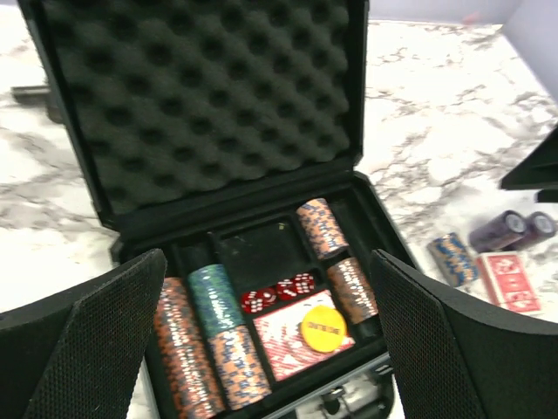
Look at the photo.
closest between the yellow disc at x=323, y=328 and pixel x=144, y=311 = pixel x=144, y=311
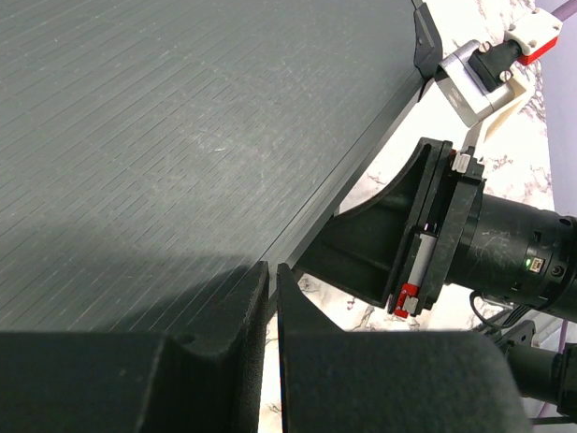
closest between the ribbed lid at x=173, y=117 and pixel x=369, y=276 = ribbed lid at x=173, y=117
